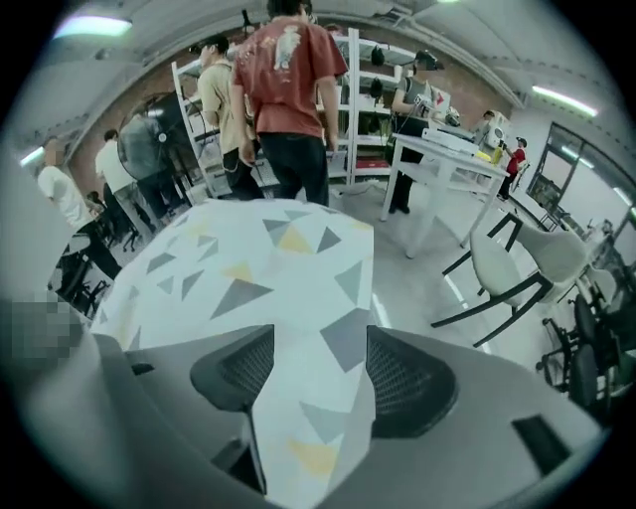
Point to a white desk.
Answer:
(447,153)

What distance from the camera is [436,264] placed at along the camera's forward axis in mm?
1035

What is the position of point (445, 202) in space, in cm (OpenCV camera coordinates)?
(175.0, -72.7, 164.5)

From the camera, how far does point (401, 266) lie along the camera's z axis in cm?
105.1

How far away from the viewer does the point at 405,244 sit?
1.20 metres

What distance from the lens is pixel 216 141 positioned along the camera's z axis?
131.0cm

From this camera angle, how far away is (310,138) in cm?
57.4

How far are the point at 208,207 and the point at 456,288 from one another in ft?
5.06

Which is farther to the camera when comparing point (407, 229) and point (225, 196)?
point (225, 196)

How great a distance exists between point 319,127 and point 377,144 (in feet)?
5.36

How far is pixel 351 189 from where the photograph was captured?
1.92 meters

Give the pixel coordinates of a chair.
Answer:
(516, 263)

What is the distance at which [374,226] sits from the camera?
1.38 meters

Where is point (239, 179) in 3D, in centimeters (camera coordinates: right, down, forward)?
(-62.6, -60.6, 105.4)

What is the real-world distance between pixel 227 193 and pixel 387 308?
238.5 centimetres

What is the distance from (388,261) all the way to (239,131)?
126.6cm

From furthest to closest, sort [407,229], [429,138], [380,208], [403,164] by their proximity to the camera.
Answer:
1. [380,208]
2. [407,229]
3. [403,164]
4. [429,138]

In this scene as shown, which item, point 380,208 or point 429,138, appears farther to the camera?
point 380,208

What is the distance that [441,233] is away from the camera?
4.184ft

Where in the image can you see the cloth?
(259, 267)
